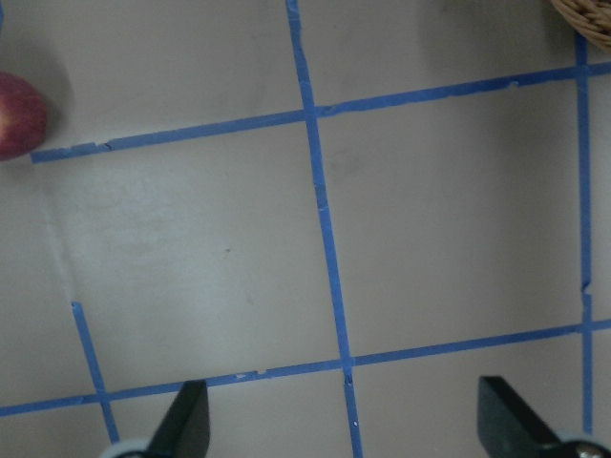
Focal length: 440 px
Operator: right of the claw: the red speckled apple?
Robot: no
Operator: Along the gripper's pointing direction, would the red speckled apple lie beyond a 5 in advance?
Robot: yes
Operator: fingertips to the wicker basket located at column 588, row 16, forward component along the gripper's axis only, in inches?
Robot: Approximately 6.6 in.
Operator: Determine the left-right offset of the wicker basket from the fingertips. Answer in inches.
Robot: Should be 7.2 in to the right.
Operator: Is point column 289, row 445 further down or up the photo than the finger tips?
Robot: In the photo, point column 289, row 445 appears further down.
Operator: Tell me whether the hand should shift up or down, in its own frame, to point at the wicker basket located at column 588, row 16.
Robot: Move up.
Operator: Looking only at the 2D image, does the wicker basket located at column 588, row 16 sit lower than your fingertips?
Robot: No.
